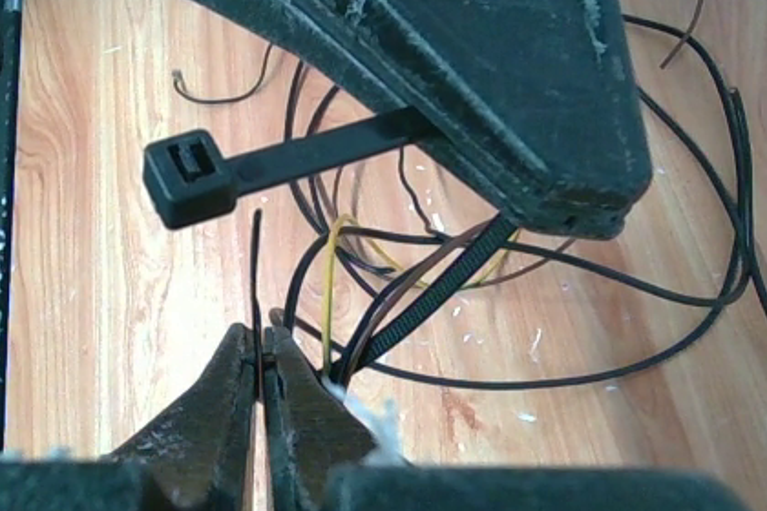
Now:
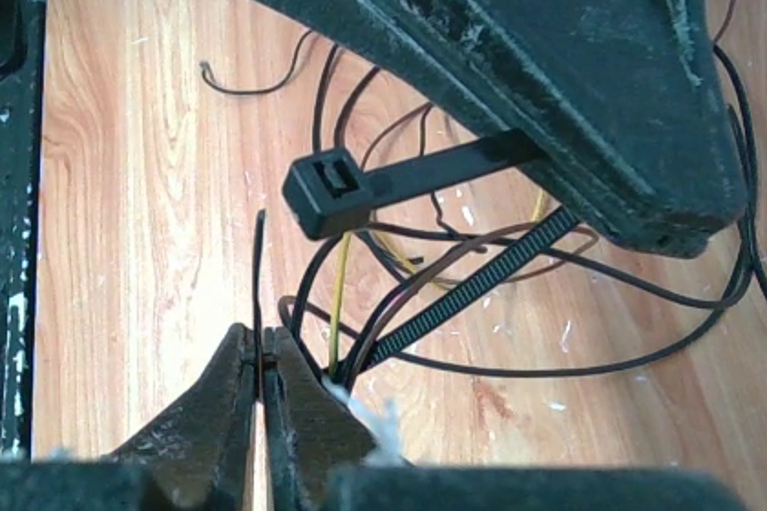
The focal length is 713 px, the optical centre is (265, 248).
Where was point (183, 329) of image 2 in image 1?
[154, 341]
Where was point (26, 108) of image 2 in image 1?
[1, 119]
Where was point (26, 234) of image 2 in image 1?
[0, 246]
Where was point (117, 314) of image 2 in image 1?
[89, 327]
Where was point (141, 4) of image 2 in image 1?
[115, 13]
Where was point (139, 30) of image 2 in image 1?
[113, 39]
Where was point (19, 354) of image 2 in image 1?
out of view
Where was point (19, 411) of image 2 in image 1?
out of view
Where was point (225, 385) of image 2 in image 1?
on the gripper
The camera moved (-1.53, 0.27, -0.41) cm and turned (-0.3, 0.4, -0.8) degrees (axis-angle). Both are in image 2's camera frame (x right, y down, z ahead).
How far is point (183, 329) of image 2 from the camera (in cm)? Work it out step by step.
In image 1: (154, 341)
Lens distortion: small
Without the rotation = (154, 341) rotated by (0.3, -0.4, 0.8) degrees = (148, 336)
Disparity in x = 148 − 183 = -35 px
Pixels from centre = 148 − 265 = -117 px
Depth = (focal length × move right − pixels from centre × move ahead) / disparity = (713 × (-1.53) − (-117) × (-0.41)) / (-35) = (-1090.89 − 47.97) / (-35) = -1138.86 / (-35) = 32.5 cm
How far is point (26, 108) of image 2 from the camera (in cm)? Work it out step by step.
In image 1: (1, 119)
Lens distortion: small
Without the rotation = (1, 119) rotated by (0.3, -0.4, 0.8) degrees = (-3, 111)
Disparity in x = -3 − 26 = -29 px
Pixels from centre = -3 − 265 = -268 px
Depth = (focal length × move right − pixels from centre × move ahead) / disparity = (713 × (-1.53) − (-268) × (-0.41)) / (-29) = (-1090.89 − 109.88) / (-29) = -1200.77 / (-29) = 41.4 cm
